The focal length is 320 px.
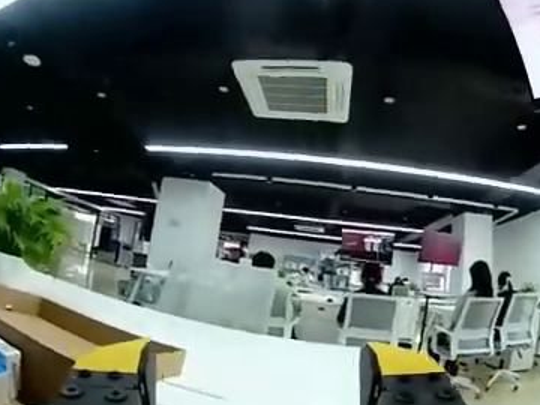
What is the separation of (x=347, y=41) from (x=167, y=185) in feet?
11.40

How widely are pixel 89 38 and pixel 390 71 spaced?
8.481ft

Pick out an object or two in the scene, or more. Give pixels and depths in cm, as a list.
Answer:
- ceiling AC vent (291, 87): 251.3 cm
- green plant (21, 221): 67.1 cm

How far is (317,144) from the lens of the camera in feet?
11.68

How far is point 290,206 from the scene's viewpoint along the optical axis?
4.55 metres

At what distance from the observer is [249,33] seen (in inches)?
83.16

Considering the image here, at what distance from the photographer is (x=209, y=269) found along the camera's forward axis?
4.149 feet

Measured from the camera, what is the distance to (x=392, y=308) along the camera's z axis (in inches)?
93.38

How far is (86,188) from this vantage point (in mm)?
4431

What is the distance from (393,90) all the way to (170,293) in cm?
232.7

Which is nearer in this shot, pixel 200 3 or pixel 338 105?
pixel 200 3

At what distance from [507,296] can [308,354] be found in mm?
2500

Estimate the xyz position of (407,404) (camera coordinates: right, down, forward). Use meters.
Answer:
(0.037, 0.053, 0.065)

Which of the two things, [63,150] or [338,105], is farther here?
[63,150]

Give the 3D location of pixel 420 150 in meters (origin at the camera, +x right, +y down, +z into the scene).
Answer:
(1.710, -0.579, 3.263)

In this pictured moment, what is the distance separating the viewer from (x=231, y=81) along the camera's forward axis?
2702mm

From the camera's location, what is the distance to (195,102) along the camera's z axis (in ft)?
10.14
